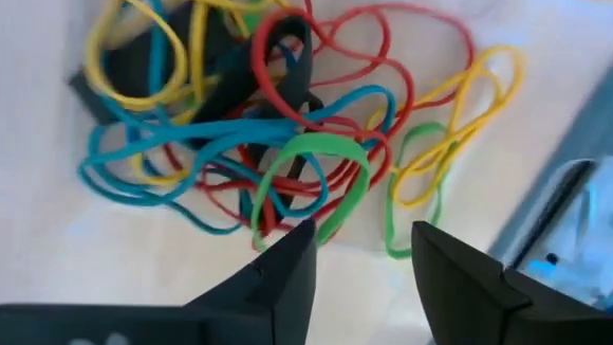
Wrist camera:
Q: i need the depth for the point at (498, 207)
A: about 0.188 m
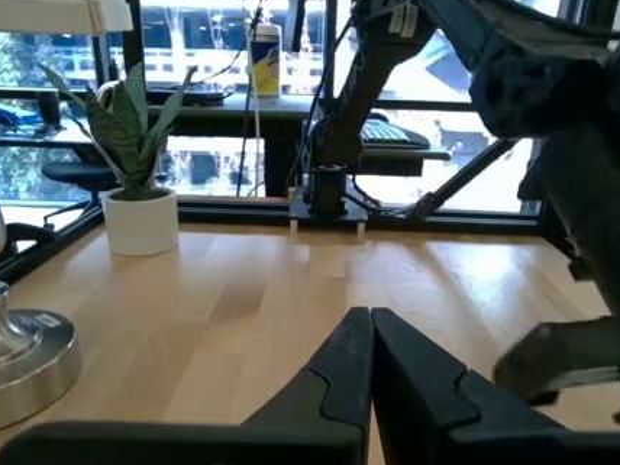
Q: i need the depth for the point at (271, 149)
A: about 1.085 m
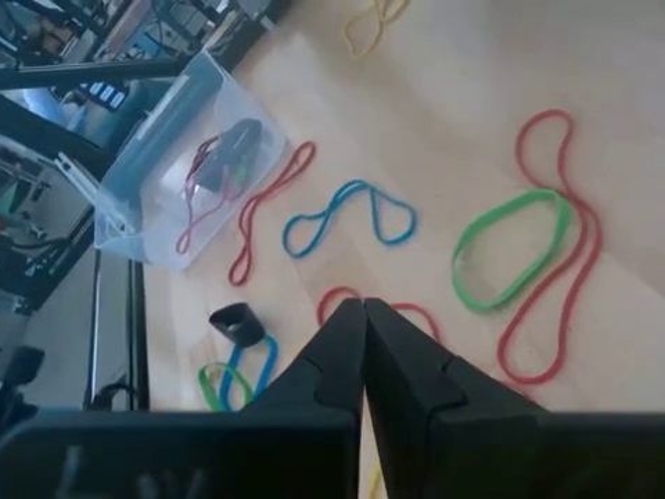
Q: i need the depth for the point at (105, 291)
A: about 0.552 m
